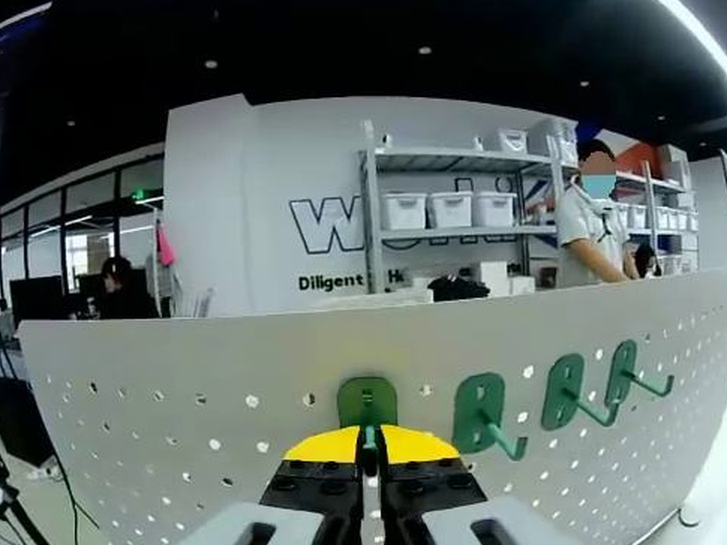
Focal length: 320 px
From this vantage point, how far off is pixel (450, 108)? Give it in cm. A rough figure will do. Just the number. 265
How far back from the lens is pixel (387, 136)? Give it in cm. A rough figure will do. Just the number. 207
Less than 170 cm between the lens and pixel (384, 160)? no
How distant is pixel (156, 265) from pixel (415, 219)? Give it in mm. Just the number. 1989
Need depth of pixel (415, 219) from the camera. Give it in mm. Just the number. 2076
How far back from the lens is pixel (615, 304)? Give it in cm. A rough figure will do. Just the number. 13
